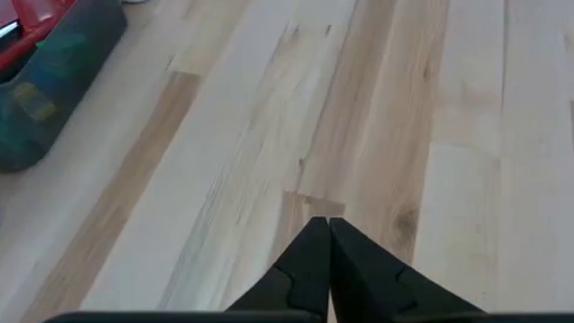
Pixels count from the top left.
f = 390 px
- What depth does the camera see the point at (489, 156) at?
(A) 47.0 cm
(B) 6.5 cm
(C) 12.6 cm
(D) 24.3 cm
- D
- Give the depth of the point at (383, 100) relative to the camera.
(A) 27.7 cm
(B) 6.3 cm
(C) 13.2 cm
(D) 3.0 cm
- A
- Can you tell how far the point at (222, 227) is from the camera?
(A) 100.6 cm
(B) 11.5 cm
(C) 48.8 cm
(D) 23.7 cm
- D
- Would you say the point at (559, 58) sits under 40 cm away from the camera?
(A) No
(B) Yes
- B
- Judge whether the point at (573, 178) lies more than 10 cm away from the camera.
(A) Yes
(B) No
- A
